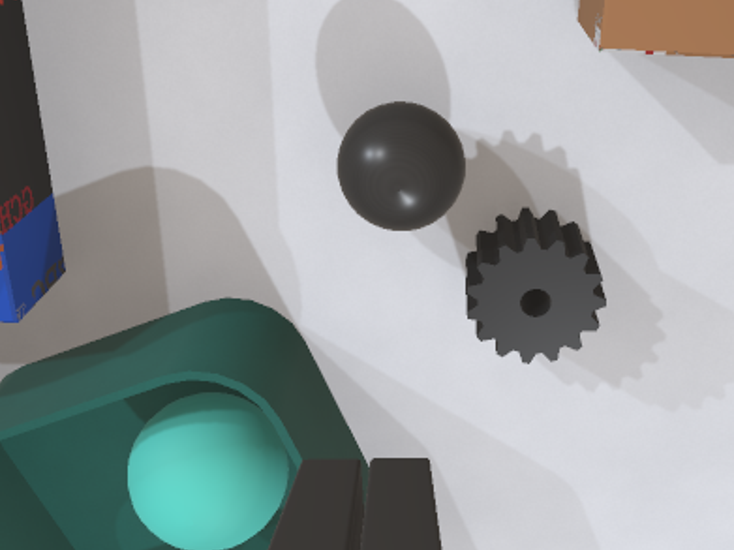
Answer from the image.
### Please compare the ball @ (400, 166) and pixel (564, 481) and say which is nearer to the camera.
ball @ (400, 166)

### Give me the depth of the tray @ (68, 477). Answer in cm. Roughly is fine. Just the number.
29

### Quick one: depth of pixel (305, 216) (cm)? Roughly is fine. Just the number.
25

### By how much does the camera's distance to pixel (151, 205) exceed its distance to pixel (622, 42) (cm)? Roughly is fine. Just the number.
7

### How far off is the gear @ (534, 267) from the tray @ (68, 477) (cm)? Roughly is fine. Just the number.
16

